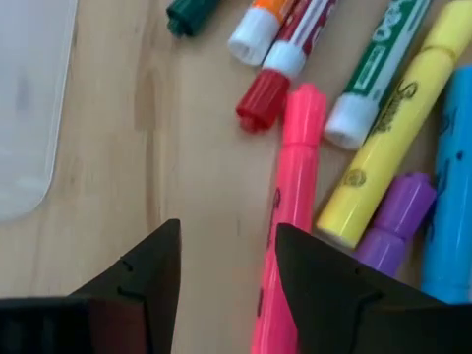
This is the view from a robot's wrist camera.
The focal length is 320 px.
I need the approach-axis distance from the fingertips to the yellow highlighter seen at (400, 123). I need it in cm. 3.6 centimetres.
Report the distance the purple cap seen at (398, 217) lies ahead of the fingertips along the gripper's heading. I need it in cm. 1.9 centimetres.
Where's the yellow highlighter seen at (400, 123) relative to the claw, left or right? Right.
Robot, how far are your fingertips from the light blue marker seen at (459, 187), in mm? 97 millimetres.
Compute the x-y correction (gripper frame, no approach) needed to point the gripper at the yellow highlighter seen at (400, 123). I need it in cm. 7.2 centimetres to the right, 3.2 centimetres up.
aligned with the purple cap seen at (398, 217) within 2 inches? No.
